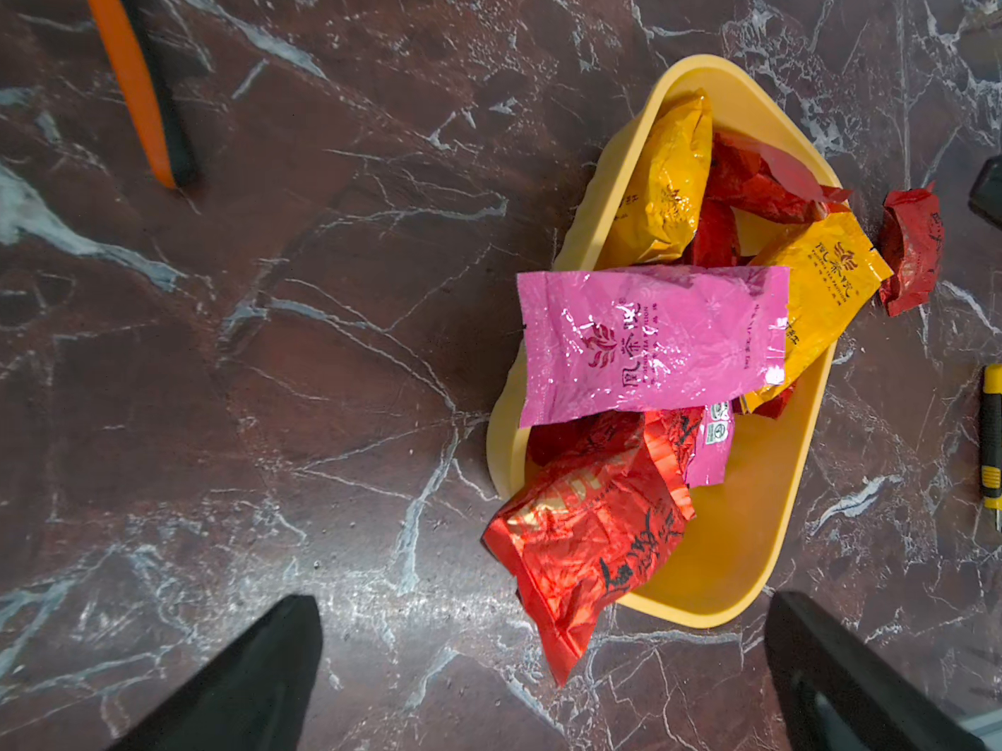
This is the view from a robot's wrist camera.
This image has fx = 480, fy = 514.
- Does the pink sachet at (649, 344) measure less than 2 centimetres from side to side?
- No.
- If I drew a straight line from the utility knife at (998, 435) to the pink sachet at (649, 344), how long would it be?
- The actual distance between the utility knife at (998, 435) and the pink sachet at (649, 344) is close to 51.2 centimetres.
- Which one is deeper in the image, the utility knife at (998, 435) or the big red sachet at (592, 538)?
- Of the big red sachet at (592, 538) and the utility knife at (998, 435), the one farther from the camera is the utility knife.
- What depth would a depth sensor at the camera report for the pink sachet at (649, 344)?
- Along the camera's viewing axis, the pink sachet at (649, 344) is 17.8 centimetres out.
